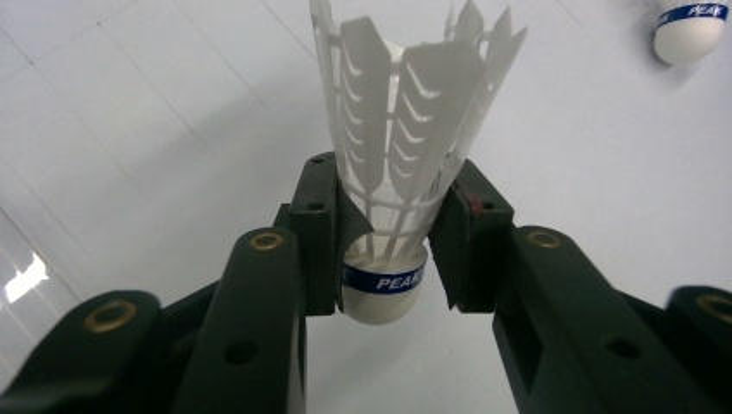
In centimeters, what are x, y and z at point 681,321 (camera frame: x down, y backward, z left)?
(1.9, -6.3, -5.4)

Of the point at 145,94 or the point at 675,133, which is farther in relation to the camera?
the point at 675,133

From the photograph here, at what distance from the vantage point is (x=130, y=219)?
14.5cm

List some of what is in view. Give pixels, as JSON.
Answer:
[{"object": "white plastic shuttlecock", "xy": [389, 164]}]

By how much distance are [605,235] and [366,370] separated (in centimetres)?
12.5

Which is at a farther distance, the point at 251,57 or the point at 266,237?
the point at 251,57

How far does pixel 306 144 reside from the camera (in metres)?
0.160

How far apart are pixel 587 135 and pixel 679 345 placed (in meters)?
0.142

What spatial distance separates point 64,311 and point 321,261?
116mm

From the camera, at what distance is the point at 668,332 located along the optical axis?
66 millimetres

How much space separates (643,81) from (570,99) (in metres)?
0.044

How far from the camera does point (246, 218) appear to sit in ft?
0.495

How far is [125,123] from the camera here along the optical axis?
5.91 inches

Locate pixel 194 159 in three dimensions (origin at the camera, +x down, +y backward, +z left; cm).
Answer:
(-2.0, -15.2, 7.0)

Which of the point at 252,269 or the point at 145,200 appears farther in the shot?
the point at 145,200

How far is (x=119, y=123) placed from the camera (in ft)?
0.491

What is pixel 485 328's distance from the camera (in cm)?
15.8

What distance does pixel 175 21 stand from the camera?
16.0 centimetres
